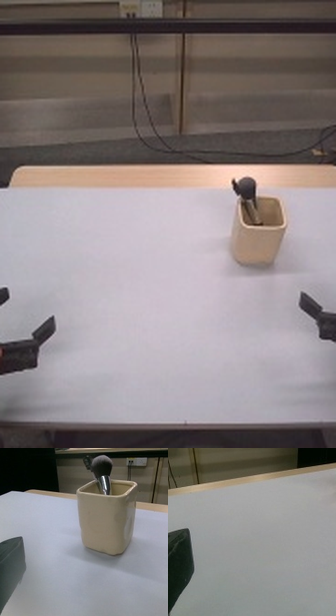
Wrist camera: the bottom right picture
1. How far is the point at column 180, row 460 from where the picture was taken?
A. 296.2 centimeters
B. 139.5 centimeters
B
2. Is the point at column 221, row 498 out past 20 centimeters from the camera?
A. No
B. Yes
B
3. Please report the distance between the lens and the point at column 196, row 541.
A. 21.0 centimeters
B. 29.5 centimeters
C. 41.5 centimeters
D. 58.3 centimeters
B
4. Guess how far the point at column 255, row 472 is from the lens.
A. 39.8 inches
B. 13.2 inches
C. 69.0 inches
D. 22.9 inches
C
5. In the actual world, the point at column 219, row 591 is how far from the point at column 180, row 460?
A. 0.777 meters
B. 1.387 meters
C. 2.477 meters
B
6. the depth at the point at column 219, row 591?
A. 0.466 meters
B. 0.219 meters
B
